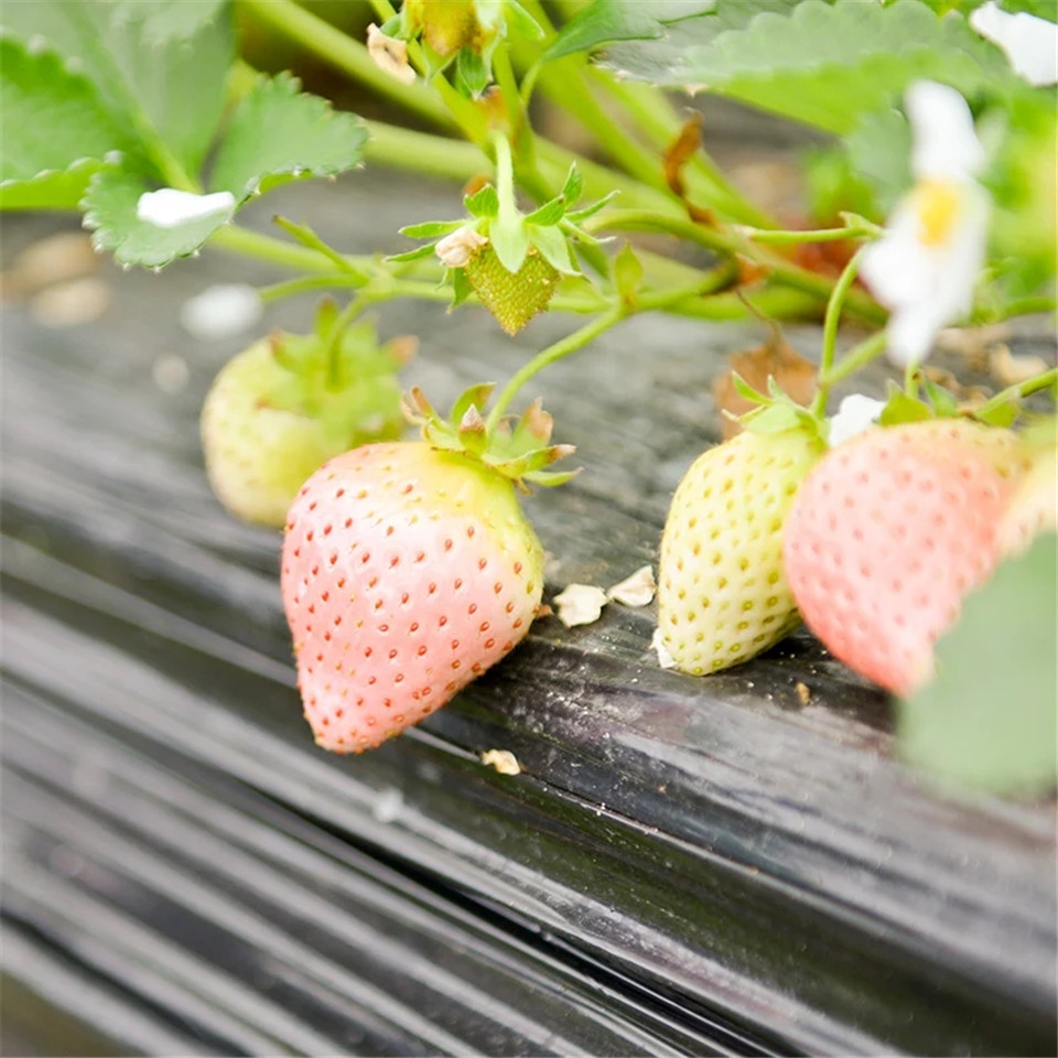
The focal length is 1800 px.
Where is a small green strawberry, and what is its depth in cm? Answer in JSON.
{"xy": [731, 551], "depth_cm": 20.8}
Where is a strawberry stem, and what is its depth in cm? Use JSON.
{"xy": [831, 327], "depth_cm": 21.5}
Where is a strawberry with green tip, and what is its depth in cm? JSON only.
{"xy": [411, 572], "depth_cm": 21.4}
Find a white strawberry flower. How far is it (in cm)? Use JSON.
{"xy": [932, 226], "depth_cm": 17.6}
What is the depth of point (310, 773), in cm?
28.0
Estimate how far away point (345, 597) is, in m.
0.22
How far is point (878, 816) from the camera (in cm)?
19.3
